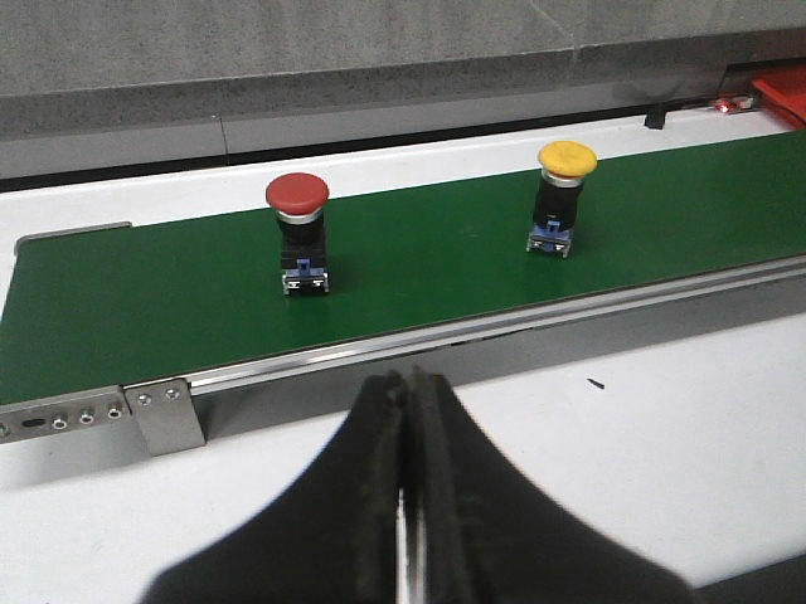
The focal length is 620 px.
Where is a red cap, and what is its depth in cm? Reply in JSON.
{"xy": [297, 194], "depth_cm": 36.0}
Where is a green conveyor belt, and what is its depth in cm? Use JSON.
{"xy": [174, 298], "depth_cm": 40.2}
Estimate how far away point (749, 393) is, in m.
0.443
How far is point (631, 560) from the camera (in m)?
0.062
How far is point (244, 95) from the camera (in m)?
0.591
